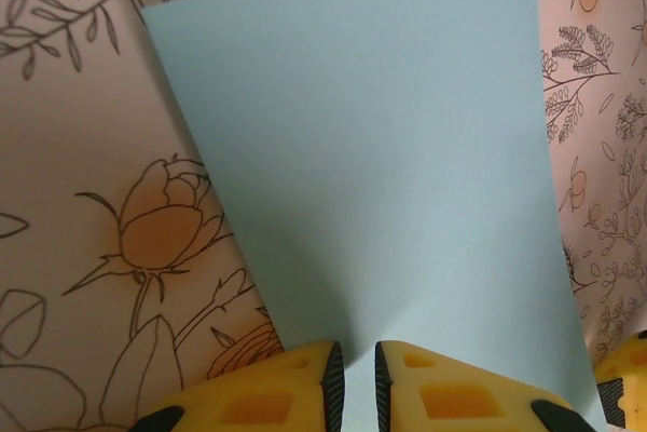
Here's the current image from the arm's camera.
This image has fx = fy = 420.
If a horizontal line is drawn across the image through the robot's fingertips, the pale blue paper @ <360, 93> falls above it.
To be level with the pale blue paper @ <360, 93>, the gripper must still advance 0.7 inches.
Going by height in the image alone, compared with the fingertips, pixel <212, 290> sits higher.
